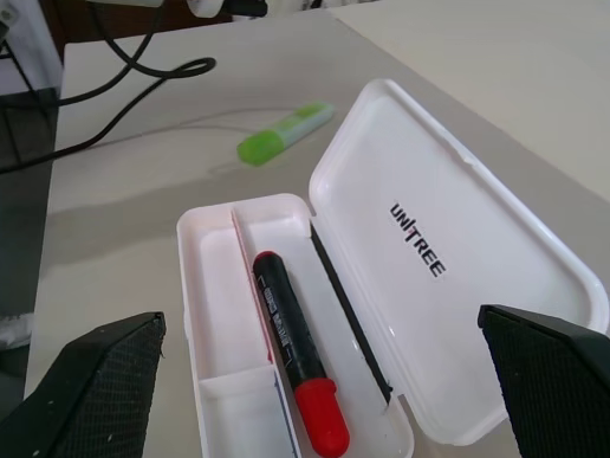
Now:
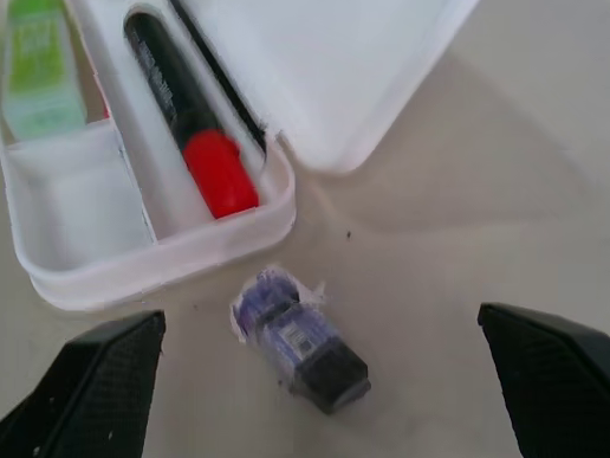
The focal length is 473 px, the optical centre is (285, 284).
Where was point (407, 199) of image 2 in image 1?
[505, 457]
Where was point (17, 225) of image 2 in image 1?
[206, 453]
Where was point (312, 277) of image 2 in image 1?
out of view
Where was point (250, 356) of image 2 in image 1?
out of view
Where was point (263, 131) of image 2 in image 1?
[391, 388]
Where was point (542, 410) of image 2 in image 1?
on the gripper
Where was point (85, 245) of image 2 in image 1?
out of view
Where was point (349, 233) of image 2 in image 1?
out of view
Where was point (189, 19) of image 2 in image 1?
[333, 271]
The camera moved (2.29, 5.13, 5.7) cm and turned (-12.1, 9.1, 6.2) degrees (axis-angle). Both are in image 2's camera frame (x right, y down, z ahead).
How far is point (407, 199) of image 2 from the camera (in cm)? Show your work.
Match in image 1: (505, 457)
Lens distortion: small
Corrected for the turn = (505, 457) rotated by (12.1, -9.1, -6.2) degrees = (422, 326)
Parallax in y = 326 - 199 = 127 px
Pixels from centre = 326 - 284 = 42 px
Depth = (focal length × move down - pixels from centre × move ahead) / parallax = (473 × 5.13 - 42 × 5.7) / 127 = (2426.49 - 239.4) / 127 = 2187.09 / 127 = 17.2 cm
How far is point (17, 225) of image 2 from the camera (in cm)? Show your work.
Match in image 1: (206, 453)
Lens distortion: small
Corrected for the turn = (206, 453) rotated by (12.1, -9.1, -6.2) degrees = (146, 362)
Parallax in y = 362 - 225 = 137 px
Pixels from centre = 362 - 284 = 78 px
Depth = (focal length × move down - pixels from centre × move ahead) / parallax = (473 × 5.13 - 78 × 5.7) / 137 = (2426.49 - 444.6) / 137 = 1981.89 / 137 = 14.5 cm
